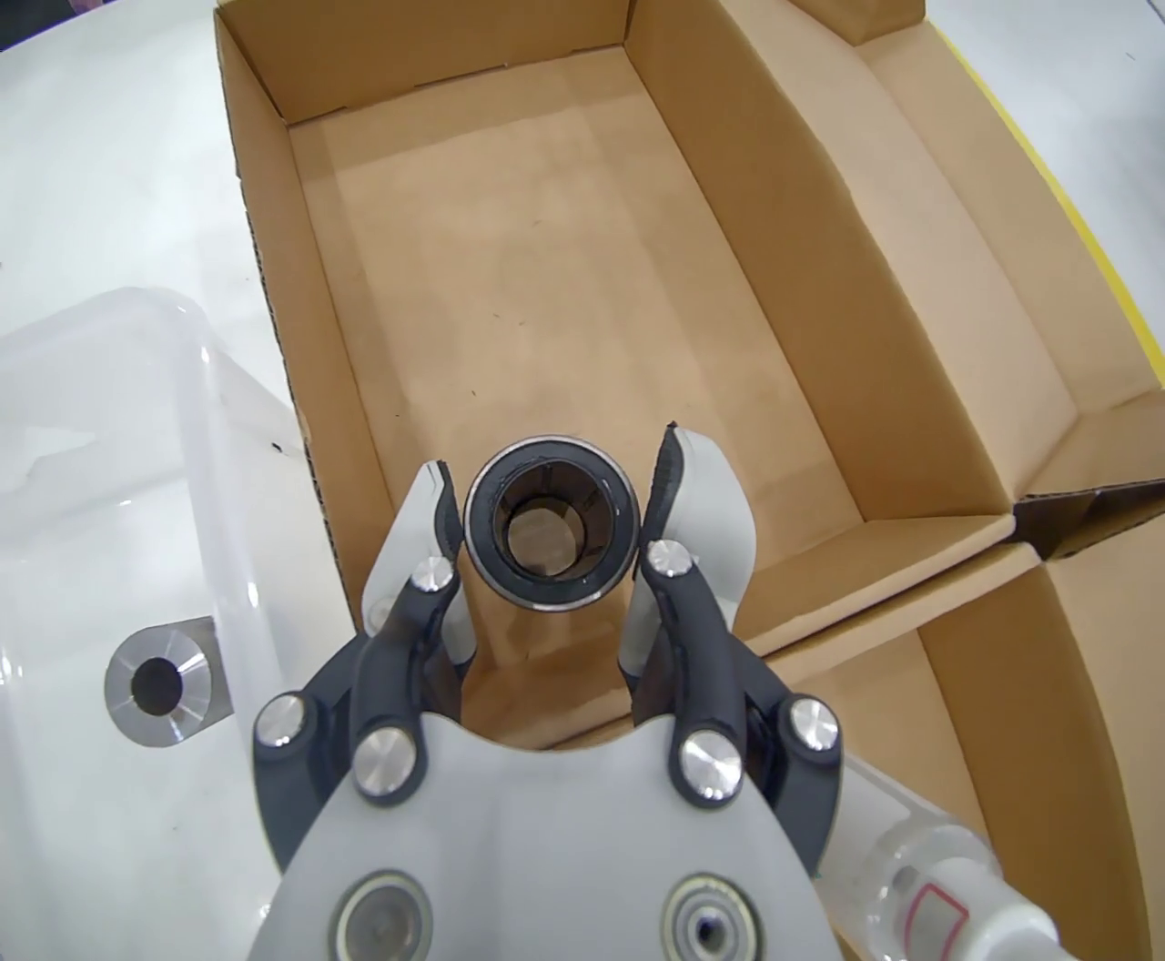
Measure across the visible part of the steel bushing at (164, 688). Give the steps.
True size: about 3.8 cm
Endpoints: (151, 627), (177, 742)
Apparent size = sqrt((177 - 151)^2 + (742 - 627)^2) = 118 px
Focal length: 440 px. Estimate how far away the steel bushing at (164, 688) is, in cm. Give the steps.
Depth = focal length * true size / apparent size = 440 * 3.8 / 118 = 14.2 cm
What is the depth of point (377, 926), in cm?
4.3
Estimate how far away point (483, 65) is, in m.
0.233
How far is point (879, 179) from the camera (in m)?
0.173
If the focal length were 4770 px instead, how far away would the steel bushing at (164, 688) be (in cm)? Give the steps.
Depth = focal length * true size / apparent size = 4770 * 3.8 / 118 = 153.6 cm
